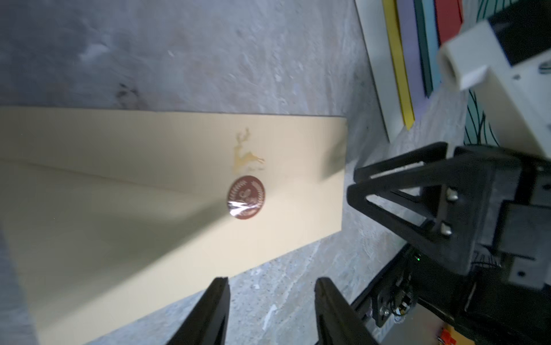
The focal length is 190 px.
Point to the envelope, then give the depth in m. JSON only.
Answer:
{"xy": [149, 178], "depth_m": 0.106}

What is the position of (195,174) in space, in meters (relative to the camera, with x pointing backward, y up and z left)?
(-0.119, 0.000, 0.047)

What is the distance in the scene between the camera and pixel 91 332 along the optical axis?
10.3 cm

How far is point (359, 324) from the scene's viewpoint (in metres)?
0.064

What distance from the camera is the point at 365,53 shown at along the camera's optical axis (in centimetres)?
18.5

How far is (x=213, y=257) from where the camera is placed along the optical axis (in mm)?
135

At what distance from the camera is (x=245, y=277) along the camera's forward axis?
15.2 cm

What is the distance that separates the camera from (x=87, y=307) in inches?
3.96

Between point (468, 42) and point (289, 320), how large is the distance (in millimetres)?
249

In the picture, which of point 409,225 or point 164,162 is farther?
point 409,225

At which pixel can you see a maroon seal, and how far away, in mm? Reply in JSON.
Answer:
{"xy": [245, 197], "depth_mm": 141}

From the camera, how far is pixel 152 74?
10.0 centimetres

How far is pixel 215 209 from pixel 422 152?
0.190 m

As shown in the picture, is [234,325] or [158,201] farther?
[234,325]

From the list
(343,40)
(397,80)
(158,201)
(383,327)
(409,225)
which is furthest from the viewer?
(383,327)

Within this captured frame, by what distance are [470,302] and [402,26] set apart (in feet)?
1.059

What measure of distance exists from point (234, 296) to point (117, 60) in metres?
0.157

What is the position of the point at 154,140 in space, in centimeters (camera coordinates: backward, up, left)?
(-10.5, 1.8, 6.4)

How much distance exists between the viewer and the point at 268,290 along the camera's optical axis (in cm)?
16.8
